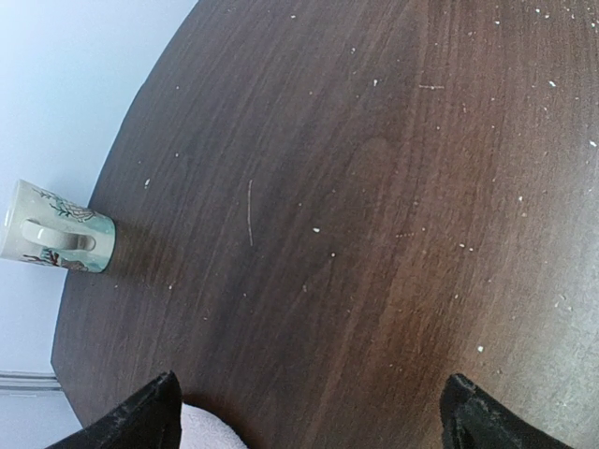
Query: How far is the pink towel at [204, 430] beyond where the jaws currently end, along the gripper axis? Tell me briefly.
Result: The pink towel: 5.0 centimetres.
Query: Left or right: where is the pink towel relative to the jaws? Tell me briefly.
Result: I'd say left.
